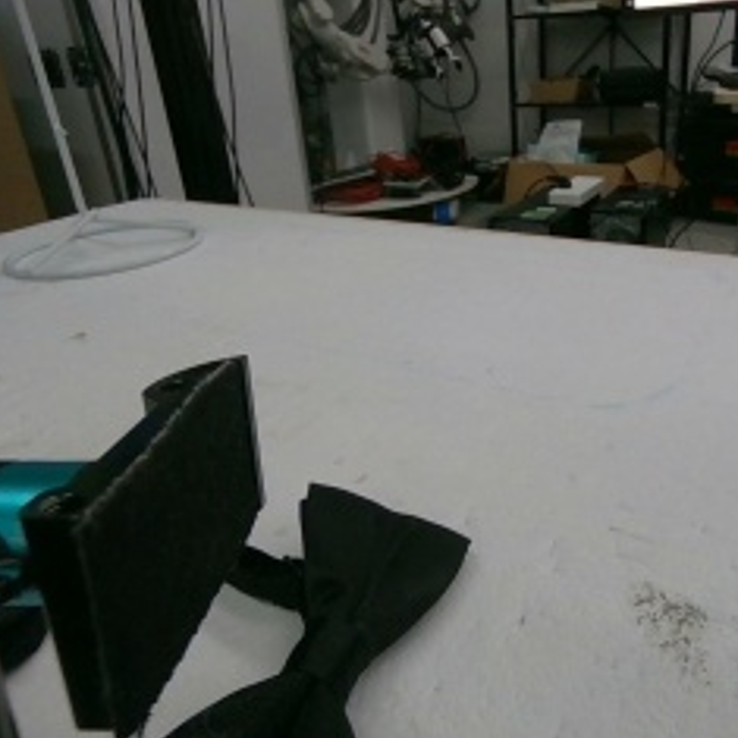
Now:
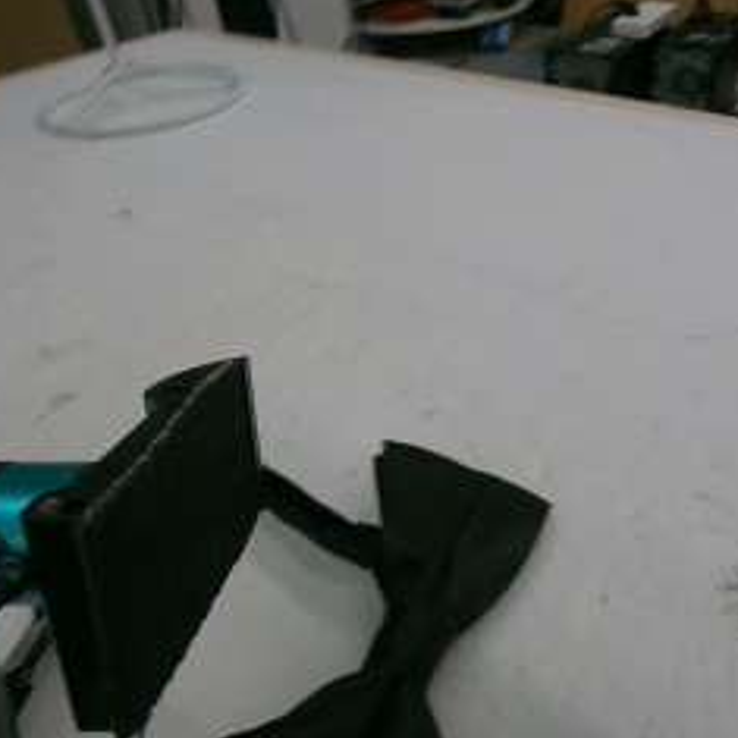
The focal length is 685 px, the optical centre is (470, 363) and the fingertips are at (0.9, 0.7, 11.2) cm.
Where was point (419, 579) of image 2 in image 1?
[338, 596]
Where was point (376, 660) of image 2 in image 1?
[291, 667]
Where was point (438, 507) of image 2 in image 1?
[358, 536]
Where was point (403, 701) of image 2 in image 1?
[318, 704]
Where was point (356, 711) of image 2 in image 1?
[270, 712]
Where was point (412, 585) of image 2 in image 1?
[331, 602]
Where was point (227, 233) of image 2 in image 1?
[177, 348]
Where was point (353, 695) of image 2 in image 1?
[268, 698]
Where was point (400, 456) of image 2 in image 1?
[323, 497]
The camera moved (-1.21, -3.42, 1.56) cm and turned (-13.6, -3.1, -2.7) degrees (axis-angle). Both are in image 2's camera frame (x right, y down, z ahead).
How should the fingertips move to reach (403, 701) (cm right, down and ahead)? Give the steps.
Same point in image 1: (318, 704)
Lens distortion: small
Without the rotation = (318, 704) rotated by (13.6, 3.1, 2.7) degrees = (356, 511)
Shift in y = 511 - 701 = -190 px
Pixels from centre = 511 - 363 = 148 px
Depth = (focal length * move down - pixels from centre * move ahead) / shift = (685 * (-3.42) - 148 * 1.56) / (-190) = (-2342.7 - 230.88) / (-190) = -2573.58 / (-190) = 13.5 cm
Right of the camera = (x - centre x) * depth / focal length = (403 - 470) * 13.5 / 685 = -1.3 cm
Down from the camera = (y - centre y) * depth / focal length = (701 - 363) * 13.5 / 685 = 6.7 cm
Offset = (right, down, depth) - fingertips = (-1.3, 6.7, 13.5) - (0.9, 0.7, 11.2) = (-2.2, 6.0, 2.3) cm
Between the fingers? no
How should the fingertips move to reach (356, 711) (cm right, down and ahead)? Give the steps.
Same point in image 1: (270, 712)
Lens distortion: small
Without the rotation = (270, 712) rotated by (13.6, 3.1, 2.7) degrees = (313, 515)
Shift in y = 515 - 711 = -196 px
Pixels from centre = 515 - 363 = 152 px
Depth = (focal length * move down - pixels from centre * move ahead) / shift = (685 * (-3.42) - 152 * 1.56) / (-196) = (-2342.7 - 237.12) / (-196) = -2579.82 / (-196) = 13.2 cm
Right of the camera = (x - centre x) * depth / focal length = (356 - 470) * 13.2 / 685 = -2.2 cm
Down from the camera = (y - centre y) * depth / focal length = (711 - 363) * 13.2 / 685 = 6.7 cm
Offset = (right, down, depth) - fingertips = (-2.2, 6.7, 13.2) - (0.9, 0.7, 11.2) = (-3.1, 6.0, 2.0) cm
Between the fingers? no
